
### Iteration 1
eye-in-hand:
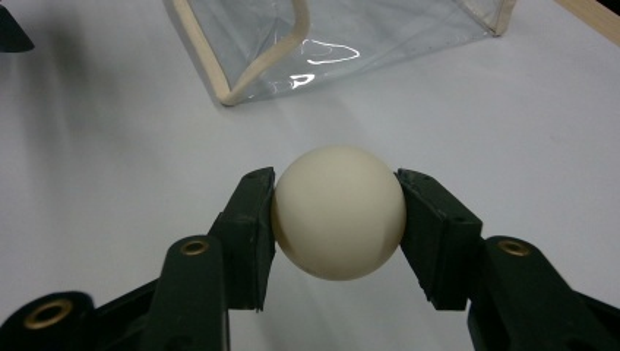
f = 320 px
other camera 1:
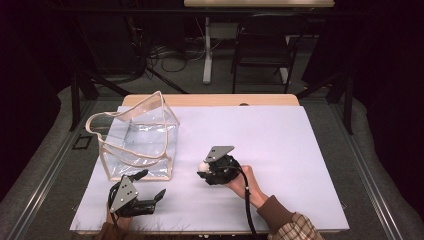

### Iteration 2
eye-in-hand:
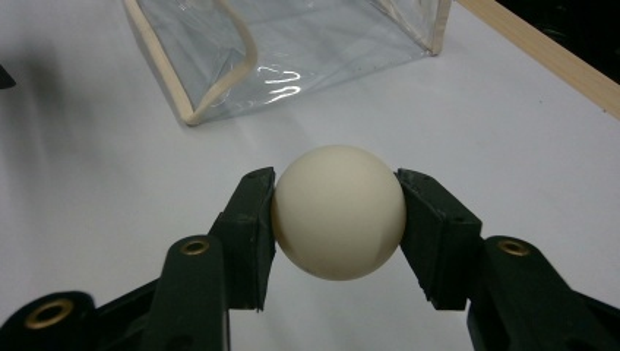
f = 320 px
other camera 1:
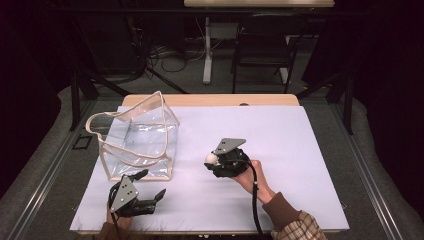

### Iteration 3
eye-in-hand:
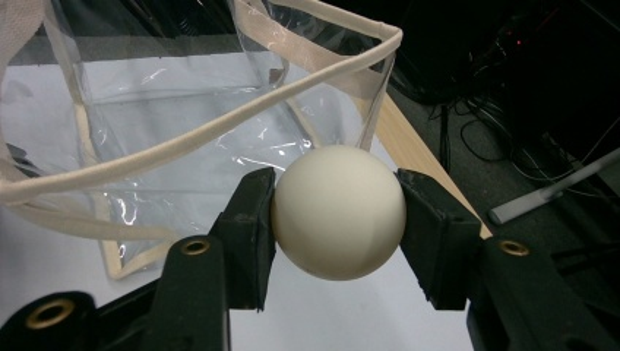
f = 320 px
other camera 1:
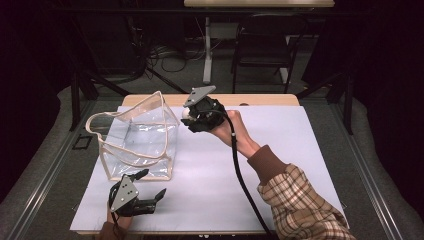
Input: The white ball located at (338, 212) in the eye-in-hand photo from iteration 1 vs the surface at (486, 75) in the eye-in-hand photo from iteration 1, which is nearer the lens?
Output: The white ball located at (338, 212) in the eye-in-hand photo from iteration 1
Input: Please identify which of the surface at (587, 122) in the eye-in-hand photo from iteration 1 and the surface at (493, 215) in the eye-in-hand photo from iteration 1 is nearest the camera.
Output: The surface at (493, 215) in the eye-in-hand photo from iteration 1
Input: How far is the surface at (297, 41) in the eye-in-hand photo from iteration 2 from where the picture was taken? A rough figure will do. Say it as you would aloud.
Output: Twelve inches
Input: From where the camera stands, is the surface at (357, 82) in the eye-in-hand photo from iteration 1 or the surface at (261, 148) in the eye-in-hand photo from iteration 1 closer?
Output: The surface at (261, 148) in the eye-in-hand photo from iteration 1
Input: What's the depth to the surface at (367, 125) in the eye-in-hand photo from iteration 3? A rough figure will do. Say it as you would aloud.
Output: Eleven inches
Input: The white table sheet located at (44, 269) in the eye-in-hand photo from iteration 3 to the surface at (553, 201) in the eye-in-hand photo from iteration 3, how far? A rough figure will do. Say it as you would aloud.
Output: Sixty-nine inches
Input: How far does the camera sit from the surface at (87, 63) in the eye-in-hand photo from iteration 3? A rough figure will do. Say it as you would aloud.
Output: Fifteen inches
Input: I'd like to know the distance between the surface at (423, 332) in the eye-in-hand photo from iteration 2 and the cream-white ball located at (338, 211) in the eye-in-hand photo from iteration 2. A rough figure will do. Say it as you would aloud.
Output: Five inches
